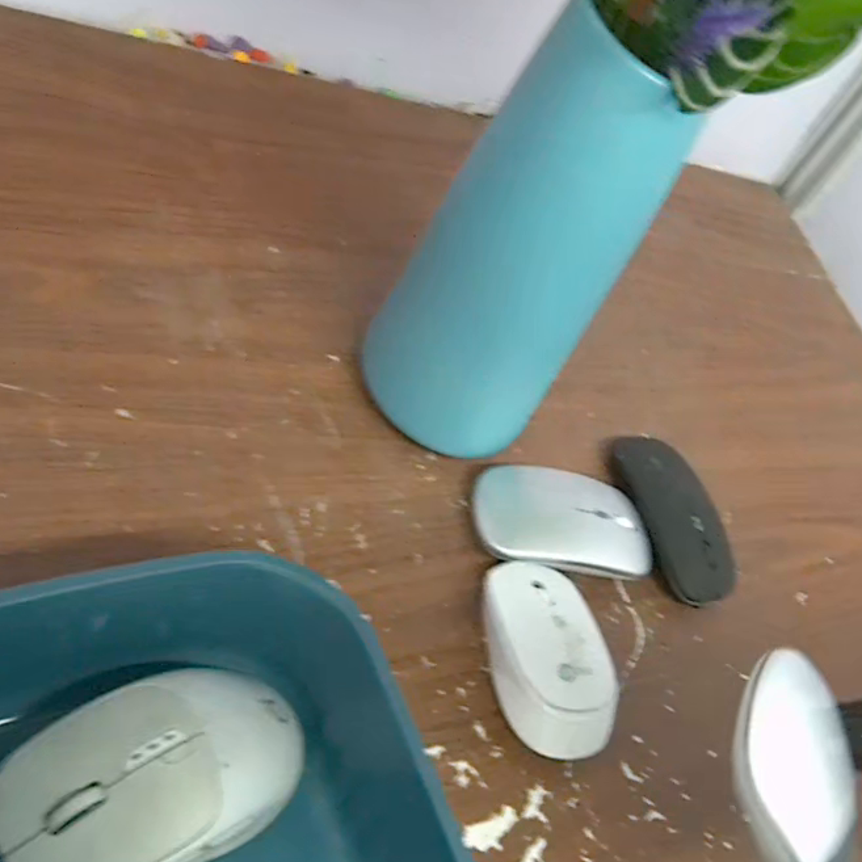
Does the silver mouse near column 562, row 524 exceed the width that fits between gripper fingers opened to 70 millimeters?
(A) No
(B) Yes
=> (A)
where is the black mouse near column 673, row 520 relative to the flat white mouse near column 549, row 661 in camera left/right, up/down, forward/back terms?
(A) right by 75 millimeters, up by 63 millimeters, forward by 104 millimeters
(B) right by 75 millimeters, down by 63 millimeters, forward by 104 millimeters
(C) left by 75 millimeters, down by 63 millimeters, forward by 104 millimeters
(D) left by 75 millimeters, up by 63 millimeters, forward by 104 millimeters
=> (A)
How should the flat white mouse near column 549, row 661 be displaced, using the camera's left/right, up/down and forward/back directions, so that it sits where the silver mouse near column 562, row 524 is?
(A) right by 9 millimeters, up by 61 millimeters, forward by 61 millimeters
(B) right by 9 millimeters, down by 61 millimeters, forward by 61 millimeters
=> (A)
